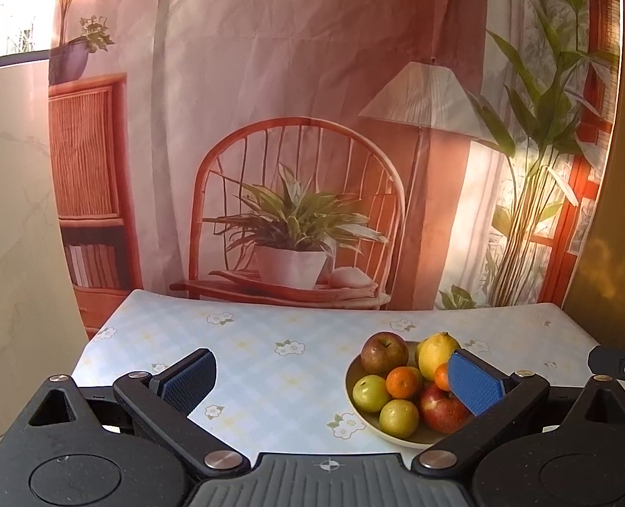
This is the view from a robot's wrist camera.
| depth to the spot at (525, 121) | 612 mm |
| depth to the spot at (120, 316) | 557 mm |
| depth to the spot at (492, 190) | 675 mm |
| depth to the spot at (125, 12) | 489 mm |
| depth to the spot at (358, 381) | 422 mm |
| depth to the spot at (496, 37) | 534 mm |
| camera depth of the spot at (65, 466) | 48 mm |
